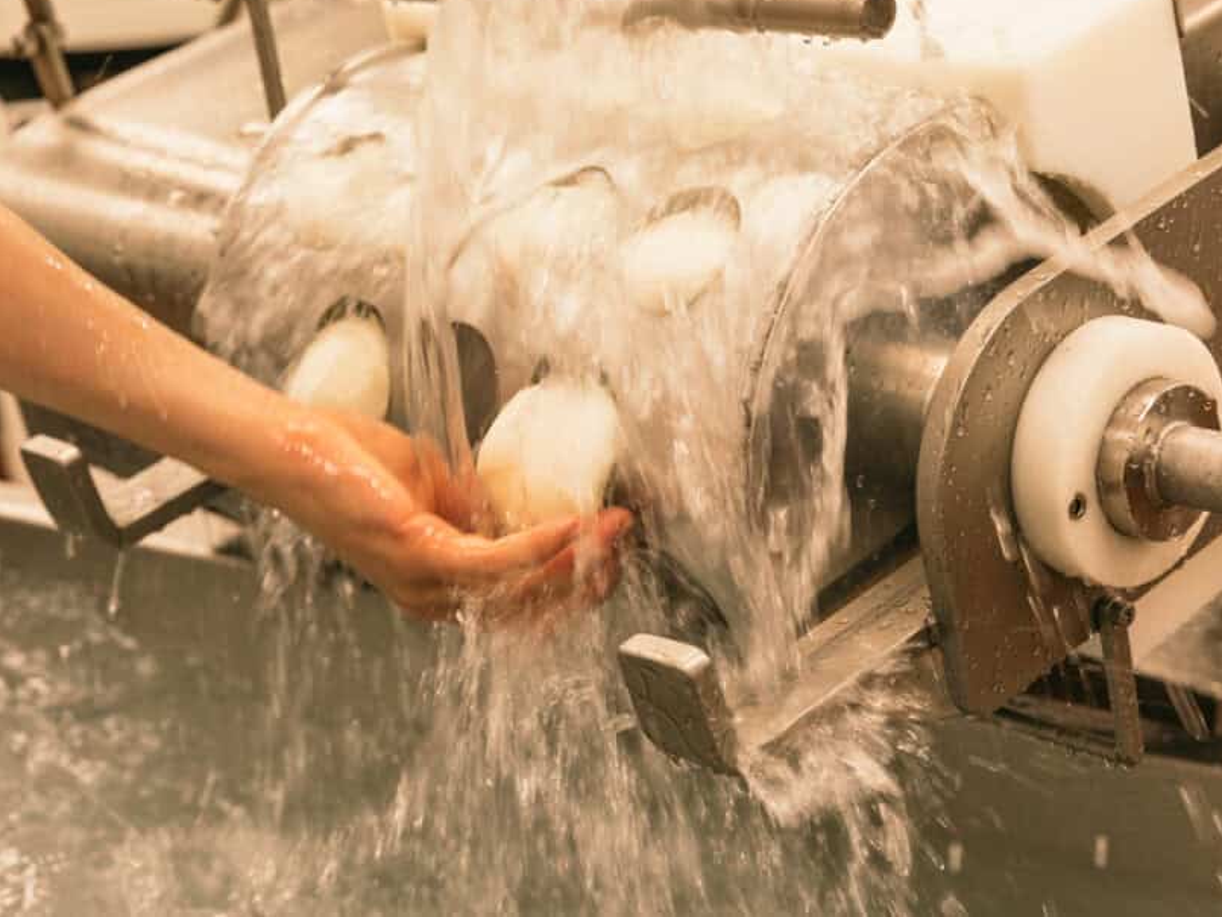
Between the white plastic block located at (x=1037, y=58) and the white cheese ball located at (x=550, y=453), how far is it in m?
About 0.27 m.
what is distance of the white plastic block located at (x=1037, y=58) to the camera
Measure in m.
About 1.26 m.
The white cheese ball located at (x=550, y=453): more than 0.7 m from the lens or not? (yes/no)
Yes.
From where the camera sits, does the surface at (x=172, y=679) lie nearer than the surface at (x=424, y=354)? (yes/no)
No.
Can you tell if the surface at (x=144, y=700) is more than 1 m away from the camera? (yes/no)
Yes.
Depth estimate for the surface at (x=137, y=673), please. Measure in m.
About 1.76 m.
